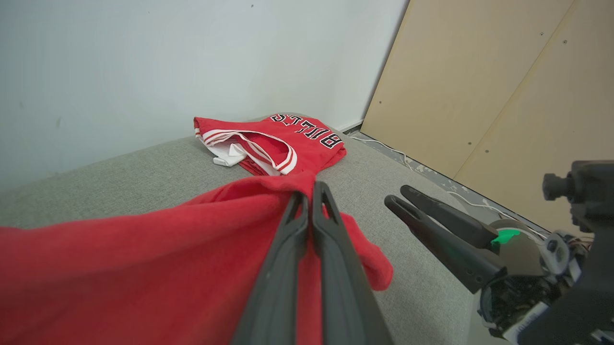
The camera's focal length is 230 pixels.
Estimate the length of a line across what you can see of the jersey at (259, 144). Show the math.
True span ≈ 21.9 cm
Opposite edges: (207, 147), (342, 141)
Apparent span = sqrt((342 - 207)^2 + (147 - 141)^2) = 135 px
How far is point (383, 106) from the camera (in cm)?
132.7
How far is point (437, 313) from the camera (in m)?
0.236
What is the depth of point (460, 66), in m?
1.042
